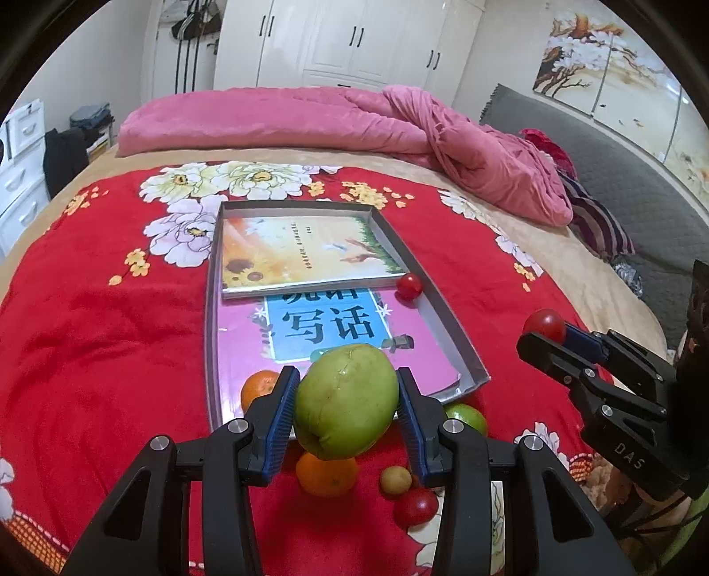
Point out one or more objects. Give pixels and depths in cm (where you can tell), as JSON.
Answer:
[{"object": "big green fruit", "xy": [346, 401], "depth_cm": 8.7}, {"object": "red bedspread", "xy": [102, 337]}, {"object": "tray", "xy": [452, 337], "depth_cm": 26.2}, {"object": "slippery book", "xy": [337, 328], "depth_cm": 25.7}]

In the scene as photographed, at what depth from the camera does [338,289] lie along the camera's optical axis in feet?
0.961

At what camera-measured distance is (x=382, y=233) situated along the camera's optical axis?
0.371m

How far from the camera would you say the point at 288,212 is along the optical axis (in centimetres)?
36.1

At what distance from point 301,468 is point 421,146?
861mm

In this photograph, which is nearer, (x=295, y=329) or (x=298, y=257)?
(x=295, y=329)

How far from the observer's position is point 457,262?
14.94 inches

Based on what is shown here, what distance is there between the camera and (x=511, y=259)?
0.422 metres

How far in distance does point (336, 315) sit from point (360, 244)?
126 mm

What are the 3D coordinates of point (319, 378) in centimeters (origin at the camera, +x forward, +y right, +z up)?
(9.4, -1.0, -2.6)

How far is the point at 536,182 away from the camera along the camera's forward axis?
0.619 metres

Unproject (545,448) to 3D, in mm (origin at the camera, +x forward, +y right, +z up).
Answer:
(56, 58, -43)

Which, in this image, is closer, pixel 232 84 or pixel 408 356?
pixel 408 356

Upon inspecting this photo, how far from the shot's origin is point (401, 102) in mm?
792

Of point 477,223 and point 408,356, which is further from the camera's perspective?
point 477,223

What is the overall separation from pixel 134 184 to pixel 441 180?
0.733 meters

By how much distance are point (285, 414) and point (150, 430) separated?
15.2 cm

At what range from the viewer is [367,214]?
0.401 meters
